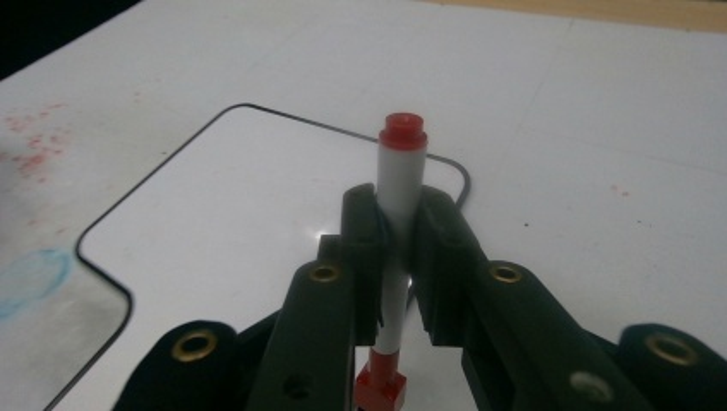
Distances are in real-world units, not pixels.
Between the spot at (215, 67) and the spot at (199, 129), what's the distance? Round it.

Around 9 centimetres

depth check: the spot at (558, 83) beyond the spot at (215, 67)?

No

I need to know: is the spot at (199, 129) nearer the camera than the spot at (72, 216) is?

No

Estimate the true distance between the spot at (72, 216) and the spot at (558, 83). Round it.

Around 35 centimetres

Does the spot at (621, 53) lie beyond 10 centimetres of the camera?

Yes

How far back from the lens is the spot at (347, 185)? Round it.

Around 23 centimetres

